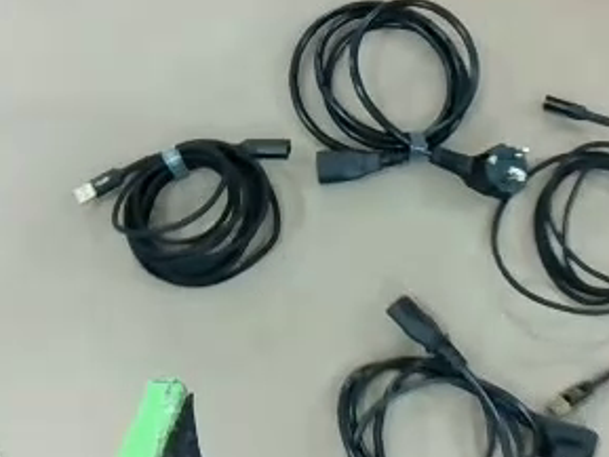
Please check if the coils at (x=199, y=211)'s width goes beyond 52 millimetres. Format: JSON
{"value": true}
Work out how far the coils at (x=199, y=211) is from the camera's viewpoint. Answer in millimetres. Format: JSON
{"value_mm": 521}
